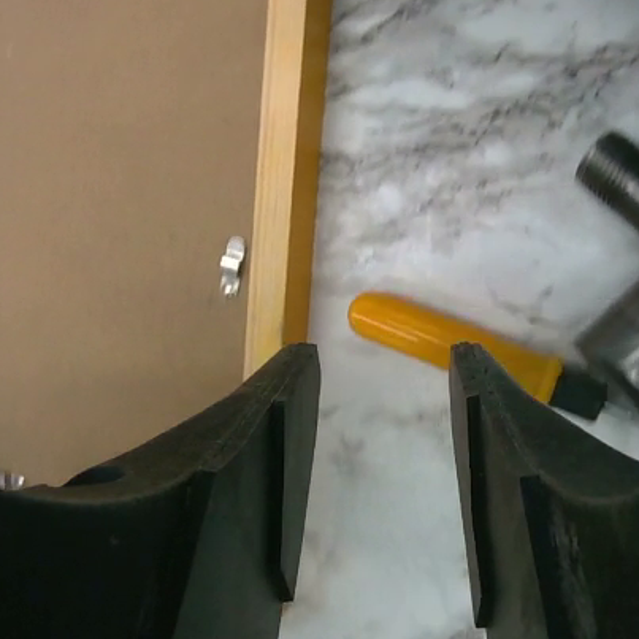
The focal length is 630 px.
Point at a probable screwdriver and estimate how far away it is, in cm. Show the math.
Pixel: (397, 322)
Edge pixels: (350, 305), (603, 402)
Size in pixels = sqrt((603 - 350)**2 + (402 - 305)**2) = 271 px
Physical size ~ 9.0 cm
Depth = focal length * physical size / size in pixels = 630 * 9.0 / 271 = 20.9 cm
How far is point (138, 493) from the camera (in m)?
0.06
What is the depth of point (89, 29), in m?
0.24
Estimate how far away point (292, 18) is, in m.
0.21
